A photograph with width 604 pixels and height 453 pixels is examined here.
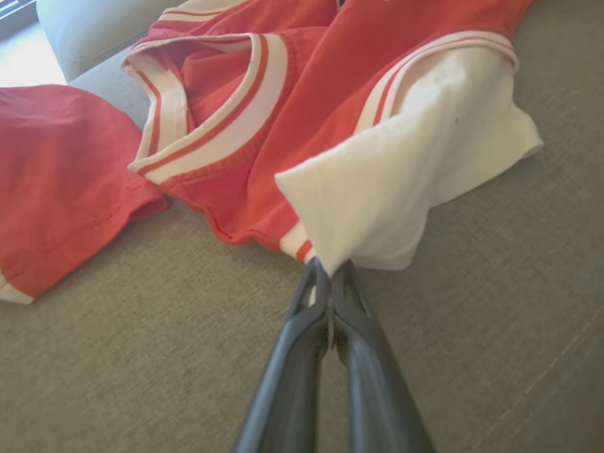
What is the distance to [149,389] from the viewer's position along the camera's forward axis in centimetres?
12.0

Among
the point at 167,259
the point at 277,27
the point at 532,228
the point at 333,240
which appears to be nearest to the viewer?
the point at 333,240

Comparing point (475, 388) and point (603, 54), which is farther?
point (603, 54)

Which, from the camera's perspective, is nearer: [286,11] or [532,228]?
[532,228]

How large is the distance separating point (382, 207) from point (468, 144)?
0.060 metres

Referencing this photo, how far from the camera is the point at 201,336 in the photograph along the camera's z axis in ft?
0.414

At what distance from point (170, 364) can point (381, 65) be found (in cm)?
16.6

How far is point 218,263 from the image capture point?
140mm

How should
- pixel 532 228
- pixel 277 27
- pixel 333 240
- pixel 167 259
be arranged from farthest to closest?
pixel 277 27
pixel 167 259
pixel 532 228
pixel 333 240

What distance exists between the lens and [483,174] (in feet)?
0.434

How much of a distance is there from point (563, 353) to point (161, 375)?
151 mm

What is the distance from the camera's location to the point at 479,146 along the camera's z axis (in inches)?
5.16

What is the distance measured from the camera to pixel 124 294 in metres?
0.143

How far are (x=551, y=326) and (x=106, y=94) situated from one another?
12.48 inches

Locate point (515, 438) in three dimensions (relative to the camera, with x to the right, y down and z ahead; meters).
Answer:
(0.074, 0.074, 0.100)

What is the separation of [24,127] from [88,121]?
3.1 cm

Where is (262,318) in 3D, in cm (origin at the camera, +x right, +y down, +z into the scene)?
(-1.5, 3.6, 12.5)

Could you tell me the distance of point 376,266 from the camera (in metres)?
0.113

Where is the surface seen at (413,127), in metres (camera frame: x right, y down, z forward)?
(0.036, -0.032, 0.103)

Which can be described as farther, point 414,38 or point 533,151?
point 414,38

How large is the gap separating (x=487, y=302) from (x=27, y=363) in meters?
0.190

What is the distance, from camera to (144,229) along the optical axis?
159 mm

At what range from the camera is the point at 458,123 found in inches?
4.56
